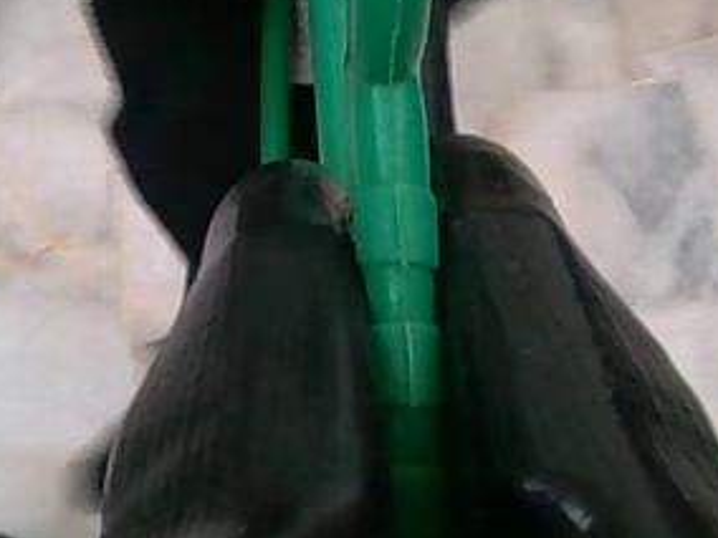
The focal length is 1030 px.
**Question:** Using depth, how far is the spot at (x=625, y=34) from the spot at (x=39, y=514)?
**Answer:** 783 mm

**Question:** Using depth, how far is the spot at (x=64, y=354) from the spot at (x=1, y=289)?
**Answer:** 100 mm

**Question:** Using depth, how far is the spot at (x=587, y=316) from the spot at (x=87, y=299)?
**Answer:** 941 mm

**Question:** What's nearer the camera in this picture, the spot at (x=625, y=34) or the spot at (x=587, y=316)?
**Answer:** the spot at (x=587, y=316)

**Question:** From this vantage point, how far off is the spot at (x=367, y=74)?
**Answer:** 81 mm

**Question:** Camera distance of the spot at (x=87, y=299)?
**Answer:** 966 mm

**Question:** If I'm looking through this camera, how far away is the spot at (x=1, y=289)?
**Answer:** 970 mm

**Question:** distance from camera to the spot at (x=64, y=354)?
**Answer:** 935 mm

